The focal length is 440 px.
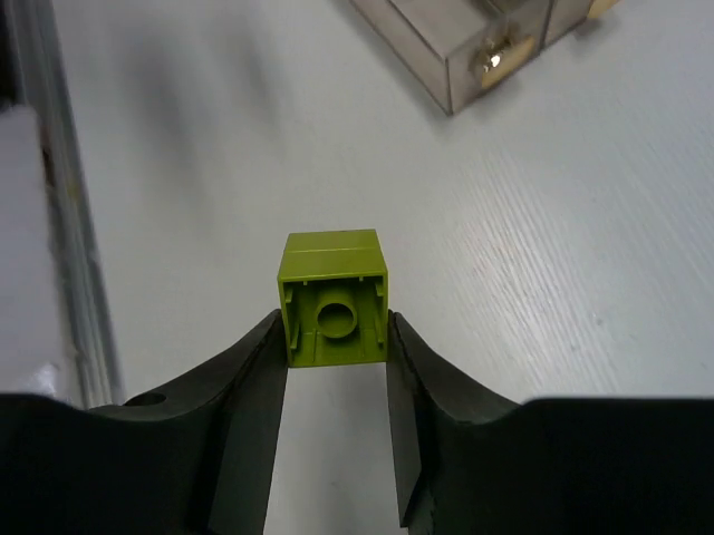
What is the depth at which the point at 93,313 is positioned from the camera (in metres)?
0.357

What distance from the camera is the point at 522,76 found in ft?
0.999

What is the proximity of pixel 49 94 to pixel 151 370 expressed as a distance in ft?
0.984

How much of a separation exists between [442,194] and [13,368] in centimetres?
37.4

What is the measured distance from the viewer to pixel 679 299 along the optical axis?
0.255 metres

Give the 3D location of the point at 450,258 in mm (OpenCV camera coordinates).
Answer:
(62, -11, 293)

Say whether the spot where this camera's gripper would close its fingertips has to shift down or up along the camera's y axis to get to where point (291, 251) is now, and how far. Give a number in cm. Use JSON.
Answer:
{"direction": "up", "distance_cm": 2.4}

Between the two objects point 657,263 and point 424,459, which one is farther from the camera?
point 657,263

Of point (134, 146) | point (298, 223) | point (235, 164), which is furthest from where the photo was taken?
point (134, 146)

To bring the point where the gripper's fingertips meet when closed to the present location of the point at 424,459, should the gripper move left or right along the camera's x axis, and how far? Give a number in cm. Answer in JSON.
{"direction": "right", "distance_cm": 1.7}

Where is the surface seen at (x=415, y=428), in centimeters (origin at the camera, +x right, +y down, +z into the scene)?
(1.0, 2.8, 7.8)

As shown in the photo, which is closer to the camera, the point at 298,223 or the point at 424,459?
the point at 424,459

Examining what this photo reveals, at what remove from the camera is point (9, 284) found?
1.243ft

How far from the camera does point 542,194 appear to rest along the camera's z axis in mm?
286

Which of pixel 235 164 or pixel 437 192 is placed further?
pixel 235 164

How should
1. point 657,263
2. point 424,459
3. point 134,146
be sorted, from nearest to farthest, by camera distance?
point 424,459, point 657,263, point 134,146

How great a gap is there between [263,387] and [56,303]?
0.346 metres

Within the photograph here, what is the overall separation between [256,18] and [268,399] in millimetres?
371

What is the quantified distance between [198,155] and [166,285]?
111 millimetres

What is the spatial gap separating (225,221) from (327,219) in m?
0.084

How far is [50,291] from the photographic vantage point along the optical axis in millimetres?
366

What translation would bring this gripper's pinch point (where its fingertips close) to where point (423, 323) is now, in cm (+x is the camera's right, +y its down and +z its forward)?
(5.0, 1.6, 14.0)

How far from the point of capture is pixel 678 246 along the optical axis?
26.0 centimetres

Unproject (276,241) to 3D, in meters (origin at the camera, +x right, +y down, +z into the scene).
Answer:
(-0.061, -0.025, 0.328)

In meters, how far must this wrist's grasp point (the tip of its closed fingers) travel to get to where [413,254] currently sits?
0.160

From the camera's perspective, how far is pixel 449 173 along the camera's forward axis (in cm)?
30.5

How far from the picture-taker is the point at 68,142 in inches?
15.82
